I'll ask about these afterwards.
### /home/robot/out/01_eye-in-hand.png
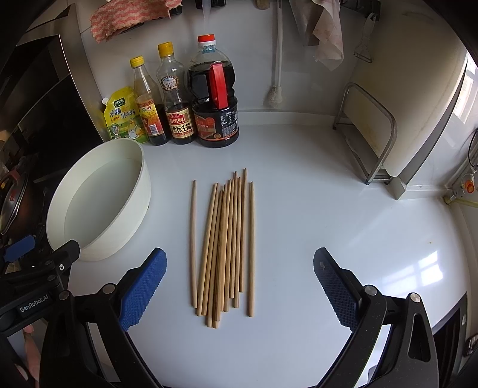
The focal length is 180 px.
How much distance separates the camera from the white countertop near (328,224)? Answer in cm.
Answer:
30.2 cm
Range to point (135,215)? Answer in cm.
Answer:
27.5 cm
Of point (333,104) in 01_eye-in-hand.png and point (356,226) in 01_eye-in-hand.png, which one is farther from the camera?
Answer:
point (333,104) in 01_eye-in-hand.png
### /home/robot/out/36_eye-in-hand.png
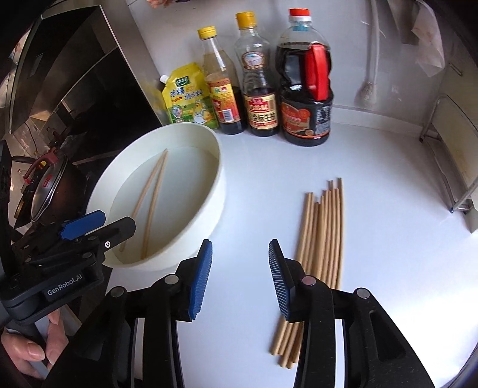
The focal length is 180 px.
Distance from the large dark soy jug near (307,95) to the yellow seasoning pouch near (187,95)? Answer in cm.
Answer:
27.9 cm
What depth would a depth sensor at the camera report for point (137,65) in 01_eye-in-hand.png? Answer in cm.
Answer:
26.0 cm
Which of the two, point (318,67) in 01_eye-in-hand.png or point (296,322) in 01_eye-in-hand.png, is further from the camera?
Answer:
point (318,67) in 01_eye-in-hand.png
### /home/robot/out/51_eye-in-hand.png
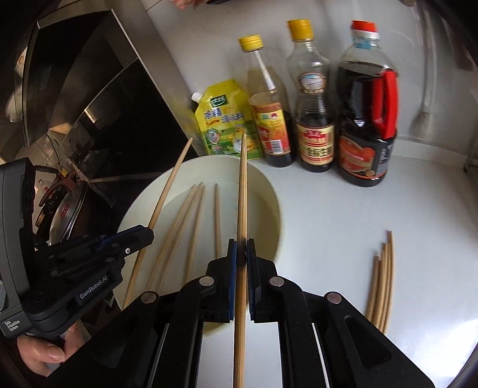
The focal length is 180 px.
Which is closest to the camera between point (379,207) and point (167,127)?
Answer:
point (379,207)
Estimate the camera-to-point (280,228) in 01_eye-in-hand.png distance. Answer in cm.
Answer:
30.2 cm
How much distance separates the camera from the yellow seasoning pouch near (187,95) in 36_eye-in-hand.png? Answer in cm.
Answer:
37.4 cm
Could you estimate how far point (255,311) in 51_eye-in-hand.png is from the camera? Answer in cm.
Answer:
6.6 cm
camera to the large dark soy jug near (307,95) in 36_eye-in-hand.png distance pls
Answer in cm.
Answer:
24.8 cm
